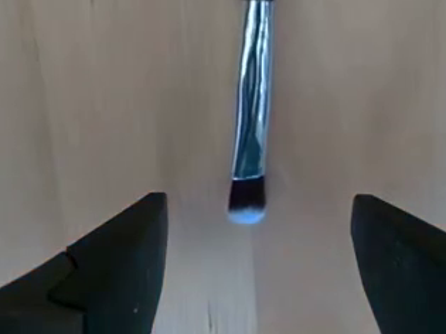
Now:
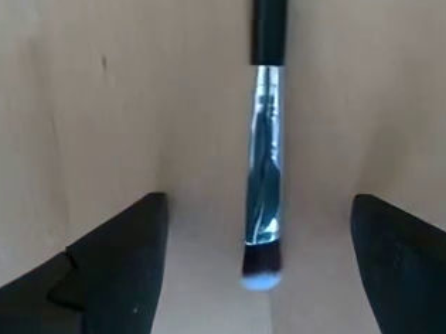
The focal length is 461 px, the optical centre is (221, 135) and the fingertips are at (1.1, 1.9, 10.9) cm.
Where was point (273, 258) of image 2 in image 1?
[258, 194]
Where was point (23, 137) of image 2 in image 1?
[4, 71]
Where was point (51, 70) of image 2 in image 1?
[34, 0]
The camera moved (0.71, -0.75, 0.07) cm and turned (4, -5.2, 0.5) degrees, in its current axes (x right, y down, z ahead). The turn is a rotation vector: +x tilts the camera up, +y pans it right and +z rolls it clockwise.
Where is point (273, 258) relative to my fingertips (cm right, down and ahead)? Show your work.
Match in image 1: (258, 194)
Lens distortion: small
Without the rotation = (258, 194) rotated by (-4, 5.2, -0.5) degrees = (302, 227)
Parallax in y = 227 - 258 = -31 px
Pixels from centre = 227 - 135 = 92 px
Depth = (focal length * move down - pixels from centre * move ahead) / parallax = (461 * (-0.75) - 92 * 0.07) / (-31) = (-345.75 - 6.44) / (-31) = -352.19 / (-31) = 11.4 cm
Right of the camera = (x - centre x) * depth / focal length = (273 - 221) * 11.4 / 461 = 1.3 cm
Down from the camera = (y - centre y) * depth / focal length = (258 - 135) * 11.4 / 461 = 3.0 cm
From the fingertips = (right, down, depth) - fingertips = (1.3, 3.0, 11.4) - (1.1, 1.9, 10.9) = (0.2, 1.1, 0.5) cm
Would the fingertips close on that exact spot? maybe
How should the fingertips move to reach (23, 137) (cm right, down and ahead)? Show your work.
Match in image 1: (4, 71)
Lens distortion: small
Without the rotation = (4, 71) rotated by (-4, 5.2, -0.5) degrees = (54, 107)
Parallax in x = 54 - 23 = 31 px
Pixels from centre = 54 - 221 = -167 px
Depth = (focal length * move right - pixels from centre * move ahead) / parallax = (461 * 0.71 - (-167) * 0.07) / 31 = (327.31 - (-11.69)) / 31 = 339 / 31 = 10.9 cm
Right of the camera = (x - centre x) * depth / focal length = (23 - 221) * 10.9 / 461 = -4.7 cm
Down from the camera = (y - centre y) * depth / focal length = (137 - 135) * 10.9 / 461 = 0.0 cm
From the fingertips = (right, down, depth) - fingertips = (-4.7, 0.0, 10.9) - (1.1, 1.9, 10.9) = (-5.8, -1.9, 0.0) cm
Would the fingertips close on that exact spot? no
